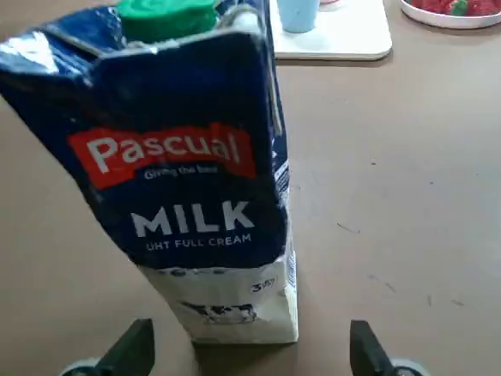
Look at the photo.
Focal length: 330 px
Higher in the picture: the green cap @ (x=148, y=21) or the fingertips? the green cap @ (x=148, y=21)
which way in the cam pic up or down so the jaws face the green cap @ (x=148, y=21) up
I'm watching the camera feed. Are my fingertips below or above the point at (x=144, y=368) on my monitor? above
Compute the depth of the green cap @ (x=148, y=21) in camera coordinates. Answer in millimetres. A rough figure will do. 98
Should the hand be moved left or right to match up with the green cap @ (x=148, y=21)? left
